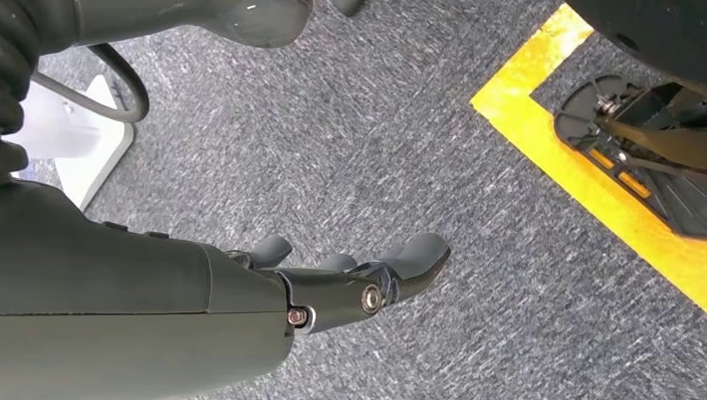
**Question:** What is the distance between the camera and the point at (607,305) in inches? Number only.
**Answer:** 22.3

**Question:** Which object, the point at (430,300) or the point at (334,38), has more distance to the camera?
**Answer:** point at (334,38)

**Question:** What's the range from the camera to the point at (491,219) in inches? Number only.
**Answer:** 25.8

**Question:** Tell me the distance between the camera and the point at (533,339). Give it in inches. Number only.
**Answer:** 23.7

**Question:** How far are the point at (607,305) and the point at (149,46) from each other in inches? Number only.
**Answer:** 46.6

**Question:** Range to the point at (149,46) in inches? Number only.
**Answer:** 44.8

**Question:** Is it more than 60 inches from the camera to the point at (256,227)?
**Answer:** No.

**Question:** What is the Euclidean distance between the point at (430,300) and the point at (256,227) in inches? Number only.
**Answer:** 15.6

